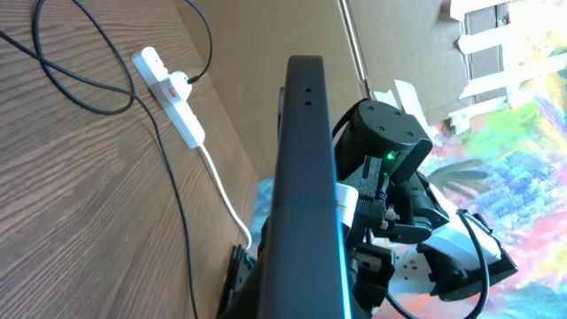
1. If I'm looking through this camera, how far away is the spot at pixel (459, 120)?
0.916 meters
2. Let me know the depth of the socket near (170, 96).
0.518 meters
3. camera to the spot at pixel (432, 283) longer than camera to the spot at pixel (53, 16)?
Yes
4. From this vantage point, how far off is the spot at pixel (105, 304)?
0.303 meters
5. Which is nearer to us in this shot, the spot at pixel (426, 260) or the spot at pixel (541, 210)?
The spot at pixel (426, 260)
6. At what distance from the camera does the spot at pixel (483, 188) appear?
1.037 meters
